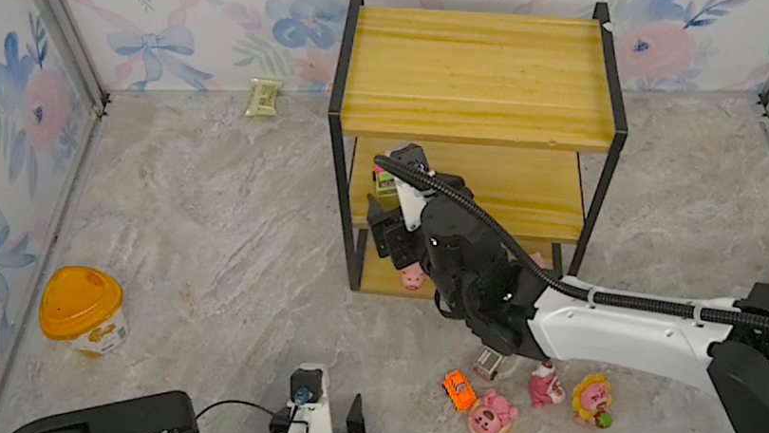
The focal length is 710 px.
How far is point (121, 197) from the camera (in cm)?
109.3
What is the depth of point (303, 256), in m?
1.025
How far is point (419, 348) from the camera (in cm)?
94.1
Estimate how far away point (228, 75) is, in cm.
122.3
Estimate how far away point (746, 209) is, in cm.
107.8
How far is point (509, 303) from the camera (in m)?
0.664
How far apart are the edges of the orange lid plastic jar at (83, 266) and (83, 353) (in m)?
0.108
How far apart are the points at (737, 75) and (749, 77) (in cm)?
2.5
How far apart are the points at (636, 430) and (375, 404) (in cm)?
32.4
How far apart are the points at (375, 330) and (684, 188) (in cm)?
53.4
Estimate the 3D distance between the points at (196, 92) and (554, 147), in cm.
74.0
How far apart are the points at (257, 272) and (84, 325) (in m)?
0.241
